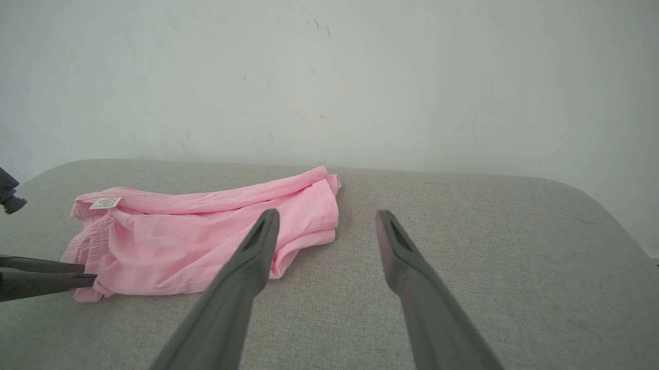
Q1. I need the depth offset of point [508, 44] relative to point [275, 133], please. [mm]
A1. -188

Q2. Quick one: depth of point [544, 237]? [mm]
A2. 284

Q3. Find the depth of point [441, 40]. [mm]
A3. 397

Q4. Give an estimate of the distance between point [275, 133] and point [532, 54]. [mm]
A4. 481

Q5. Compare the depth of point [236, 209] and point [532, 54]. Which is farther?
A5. point [532, 54]

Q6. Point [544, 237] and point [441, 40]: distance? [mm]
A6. 327

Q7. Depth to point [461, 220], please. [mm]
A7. 308

